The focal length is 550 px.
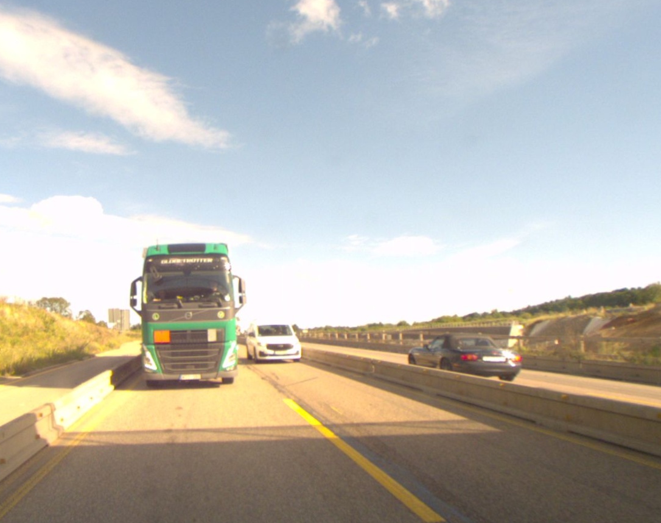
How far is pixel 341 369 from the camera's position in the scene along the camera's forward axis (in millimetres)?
18917

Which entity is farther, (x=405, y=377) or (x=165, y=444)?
(x=405, y=377)

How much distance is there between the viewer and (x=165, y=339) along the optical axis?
1287cm

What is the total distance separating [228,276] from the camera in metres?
14.5

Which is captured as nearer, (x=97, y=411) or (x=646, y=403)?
(x=97, y=411)

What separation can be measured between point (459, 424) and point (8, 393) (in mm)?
11292

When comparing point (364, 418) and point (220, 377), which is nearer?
point (364, 418)

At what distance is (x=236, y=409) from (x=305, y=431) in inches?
99.1

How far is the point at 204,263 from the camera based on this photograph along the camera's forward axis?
1428 cm

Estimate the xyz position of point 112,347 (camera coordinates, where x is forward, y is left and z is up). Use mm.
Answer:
(37661, 15956, -6079)

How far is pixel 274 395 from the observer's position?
41.0 feet

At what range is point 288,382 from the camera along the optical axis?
598 inches

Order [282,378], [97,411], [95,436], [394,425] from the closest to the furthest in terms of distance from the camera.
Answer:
[95,436]
[394,425]
[97,411]
[282,378]

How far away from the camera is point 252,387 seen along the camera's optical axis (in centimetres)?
1415

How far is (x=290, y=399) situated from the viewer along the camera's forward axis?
11.9 m

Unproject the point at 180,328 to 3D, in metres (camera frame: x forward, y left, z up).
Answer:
(12.96, 3.69, -1.59)

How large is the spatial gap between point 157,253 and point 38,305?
4077 centimetres

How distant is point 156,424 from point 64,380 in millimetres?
9856

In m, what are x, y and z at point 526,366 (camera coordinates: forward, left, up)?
(12.58, -3.84, -2.23)

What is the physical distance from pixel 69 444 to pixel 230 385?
758cm

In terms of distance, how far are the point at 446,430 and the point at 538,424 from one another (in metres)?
1.18

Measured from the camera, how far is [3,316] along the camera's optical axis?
32.4 metres

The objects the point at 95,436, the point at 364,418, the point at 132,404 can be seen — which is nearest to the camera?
the point at 95,436
